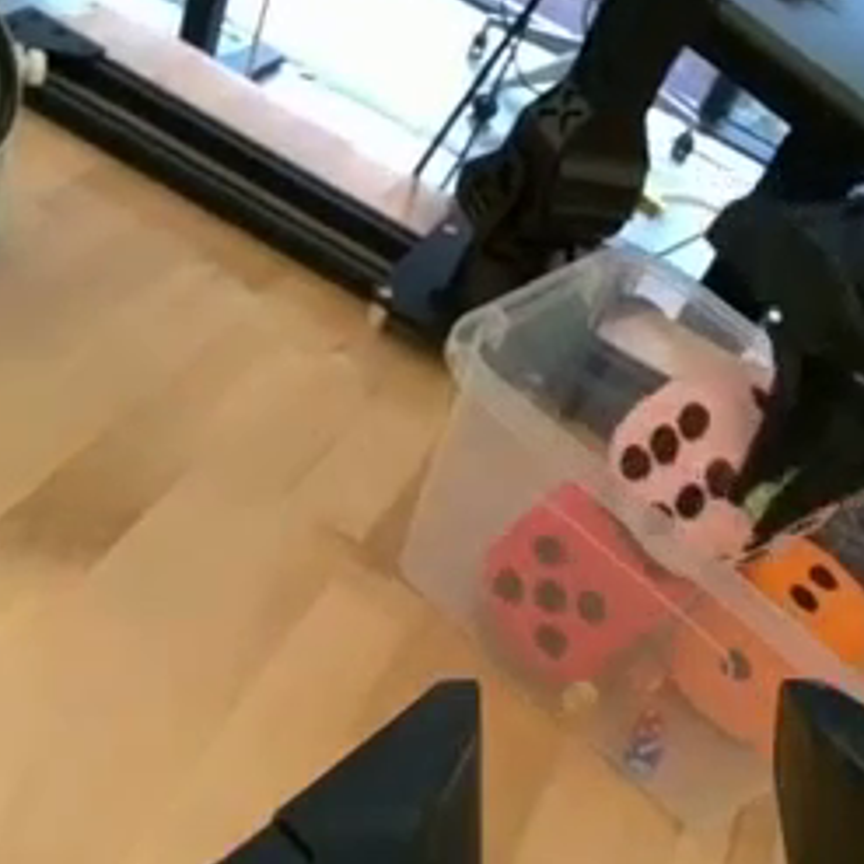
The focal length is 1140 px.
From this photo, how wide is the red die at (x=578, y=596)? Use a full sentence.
A gripper closing on the red die at (x=578, y=596) needs an opening of about 8.0 cm.
